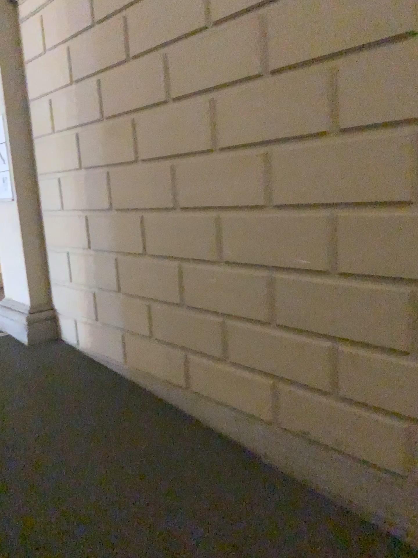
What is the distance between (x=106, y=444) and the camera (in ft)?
8.13

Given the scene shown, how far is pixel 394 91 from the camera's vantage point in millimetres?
1639

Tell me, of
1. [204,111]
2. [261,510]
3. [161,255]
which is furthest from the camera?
[161,255]

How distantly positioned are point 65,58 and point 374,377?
288 cm

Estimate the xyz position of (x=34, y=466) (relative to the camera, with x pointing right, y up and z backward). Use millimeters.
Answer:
(-862, -962, -2299)

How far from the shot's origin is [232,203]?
230cm

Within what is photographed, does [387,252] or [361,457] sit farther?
[361,457]

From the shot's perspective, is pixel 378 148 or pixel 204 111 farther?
pixel 204 111

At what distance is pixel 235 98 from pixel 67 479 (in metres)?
1.98

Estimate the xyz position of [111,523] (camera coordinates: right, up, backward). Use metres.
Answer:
(-0.41, -1.06, -1.96)

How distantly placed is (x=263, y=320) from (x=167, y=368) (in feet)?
3.01

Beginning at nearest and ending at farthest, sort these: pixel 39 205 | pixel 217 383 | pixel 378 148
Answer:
pixel 378 148, pixel 217 383, pixel 39 205

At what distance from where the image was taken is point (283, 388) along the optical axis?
2262 millimetres

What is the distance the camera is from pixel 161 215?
8.95 ft

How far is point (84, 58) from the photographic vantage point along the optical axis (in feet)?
10.0

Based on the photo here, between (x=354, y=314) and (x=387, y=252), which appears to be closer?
(x=387, y=252)

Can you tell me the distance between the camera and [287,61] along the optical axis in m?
1.94

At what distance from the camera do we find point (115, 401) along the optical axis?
293 cm

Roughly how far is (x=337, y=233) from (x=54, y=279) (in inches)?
107

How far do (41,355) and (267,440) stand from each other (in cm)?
206

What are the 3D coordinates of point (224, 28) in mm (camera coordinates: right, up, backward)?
(75, 1137, -2150)

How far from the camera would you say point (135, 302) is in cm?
308

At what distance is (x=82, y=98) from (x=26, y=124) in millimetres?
808
